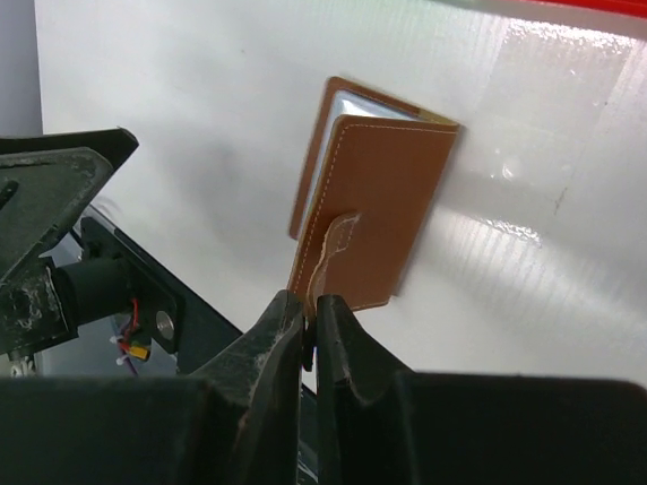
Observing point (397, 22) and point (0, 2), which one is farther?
point (0, 2)

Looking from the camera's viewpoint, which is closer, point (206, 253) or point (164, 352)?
point (206, 253)

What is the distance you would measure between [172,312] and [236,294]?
0.304ft

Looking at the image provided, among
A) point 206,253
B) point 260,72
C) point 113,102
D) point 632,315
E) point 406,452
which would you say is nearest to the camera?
point 406,452

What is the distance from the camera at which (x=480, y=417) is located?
31 mm

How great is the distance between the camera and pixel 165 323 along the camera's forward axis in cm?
40.8

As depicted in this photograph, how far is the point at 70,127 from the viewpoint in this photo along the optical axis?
460 mm

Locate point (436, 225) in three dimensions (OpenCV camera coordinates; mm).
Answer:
(57, -8, 223)

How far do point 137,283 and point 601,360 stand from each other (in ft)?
1.25

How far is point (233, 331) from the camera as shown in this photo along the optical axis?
0.36 m

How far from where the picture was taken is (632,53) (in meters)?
0.16

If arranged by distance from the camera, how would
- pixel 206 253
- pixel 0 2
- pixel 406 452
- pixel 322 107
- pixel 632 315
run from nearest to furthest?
pixel 406 452 → pixel 632 315 → pixel 322 107 → pixel 206 253 → pixel 0 2

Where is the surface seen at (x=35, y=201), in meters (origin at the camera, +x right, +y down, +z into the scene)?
(-0.114, -0.016, 0.172)

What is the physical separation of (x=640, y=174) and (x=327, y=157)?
119 millimetres

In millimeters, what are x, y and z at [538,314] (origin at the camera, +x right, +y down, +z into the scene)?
(99, 33, 203)

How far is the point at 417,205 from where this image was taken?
21.3 cm

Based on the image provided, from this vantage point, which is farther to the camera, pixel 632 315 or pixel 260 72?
pixel 260 72

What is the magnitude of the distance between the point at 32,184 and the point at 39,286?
258 mm

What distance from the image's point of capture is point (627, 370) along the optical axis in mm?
186

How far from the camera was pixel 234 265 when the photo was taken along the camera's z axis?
331 millimetres

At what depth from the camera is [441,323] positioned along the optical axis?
0.23 m

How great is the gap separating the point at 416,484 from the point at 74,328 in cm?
44.4

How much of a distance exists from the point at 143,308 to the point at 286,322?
14.31 inches
